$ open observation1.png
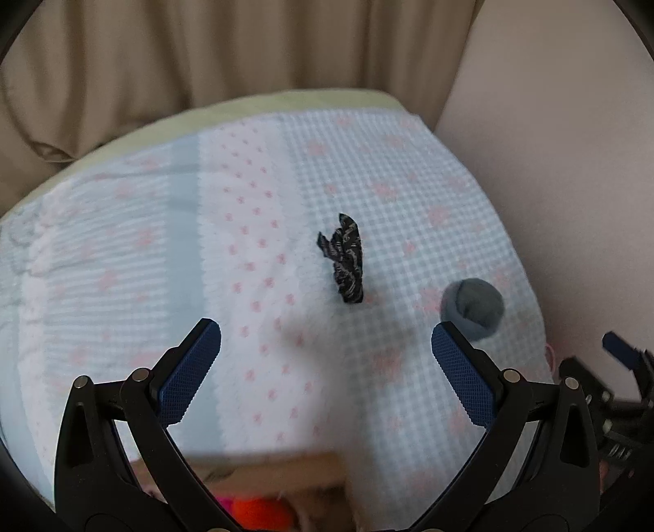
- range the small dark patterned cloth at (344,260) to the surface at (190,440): 0.353 metres
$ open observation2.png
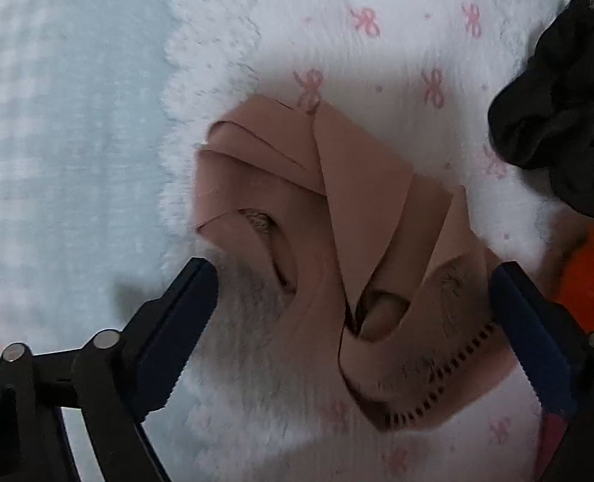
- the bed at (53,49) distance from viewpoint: 0.128 metres
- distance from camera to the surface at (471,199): 0.134 metres
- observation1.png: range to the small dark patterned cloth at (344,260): 0.359 metres
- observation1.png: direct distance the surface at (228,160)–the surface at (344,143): 0.250 metres
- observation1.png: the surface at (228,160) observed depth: 0.461 metres
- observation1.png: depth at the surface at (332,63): 0.619 metres
